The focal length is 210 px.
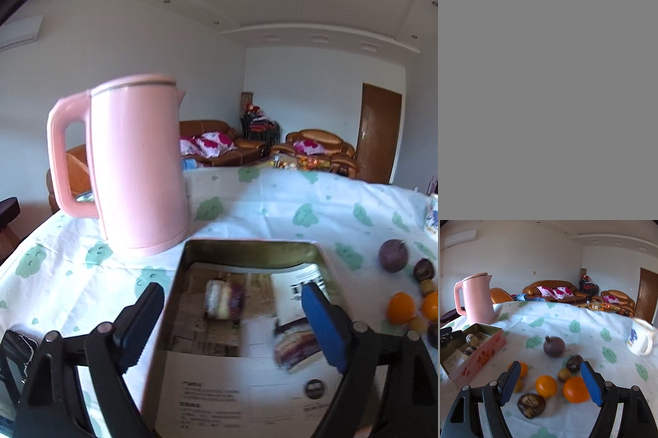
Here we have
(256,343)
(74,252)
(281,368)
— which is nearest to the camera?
(281,368)

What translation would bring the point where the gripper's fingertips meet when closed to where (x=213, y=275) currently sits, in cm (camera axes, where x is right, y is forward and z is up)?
(-1.5, 10.2, -2.2)

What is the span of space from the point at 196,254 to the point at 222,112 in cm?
408.9

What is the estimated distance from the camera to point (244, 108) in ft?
13.199

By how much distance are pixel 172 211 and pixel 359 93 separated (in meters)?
4.520

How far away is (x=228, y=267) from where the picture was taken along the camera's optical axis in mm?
239

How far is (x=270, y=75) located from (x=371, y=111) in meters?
2.268

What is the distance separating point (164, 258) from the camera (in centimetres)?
26.3

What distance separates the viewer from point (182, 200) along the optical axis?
297 mm

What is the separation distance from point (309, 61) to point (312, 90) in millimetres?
710

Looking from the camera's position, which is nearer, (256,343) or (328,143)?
(256,343)

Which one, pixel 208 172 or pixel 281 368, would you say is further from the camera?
pixel 208 172

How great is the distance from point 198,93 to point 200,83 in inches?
8.24

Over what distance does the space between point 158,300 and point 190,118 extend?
3.465 meters

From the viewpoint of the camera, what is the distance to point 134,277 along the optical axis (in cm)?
22.8

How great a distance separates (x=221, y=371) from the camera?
5.19 inches

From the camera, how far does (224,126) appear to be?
3.429m

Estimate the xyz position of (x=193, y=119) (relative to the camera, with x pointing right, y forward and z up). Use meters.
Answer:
(-0.441, 3.148, 1.658)

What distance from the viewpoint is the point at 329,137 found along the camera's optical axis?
10.642ft

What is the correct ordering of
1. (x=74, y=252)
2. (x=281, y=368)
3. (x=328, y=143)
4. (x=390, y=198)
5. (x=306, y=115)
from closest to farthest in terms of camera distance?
1. (x=281, y=368)
2. (x=74, y=252)
3. (x=390, y=198)
4. (x=328, y=143)
5. (x=306, y=115)

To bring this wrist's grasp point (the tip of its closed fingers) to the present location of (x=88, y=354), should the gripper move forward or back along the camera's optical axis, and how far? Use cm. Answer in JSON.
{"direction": "back", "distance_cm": 7.8}

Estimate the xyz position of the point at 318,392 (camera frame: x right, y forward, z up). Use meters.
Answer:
(0.077, 0.104, -0.137)

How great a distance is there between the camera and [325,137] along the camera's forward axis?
128.61 inches

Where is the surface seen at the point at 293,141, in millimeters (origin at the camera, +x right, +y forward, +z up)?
(1405, 3574, 1509)

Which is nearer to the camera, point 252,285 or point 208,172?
point 252,285

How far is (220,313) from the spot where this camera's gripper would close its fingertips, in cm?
5.1

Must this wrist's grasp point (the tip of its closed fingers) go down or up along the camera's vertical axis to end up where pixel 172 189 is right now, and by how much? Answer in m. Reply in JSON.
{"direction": "up", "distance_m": 0.082}
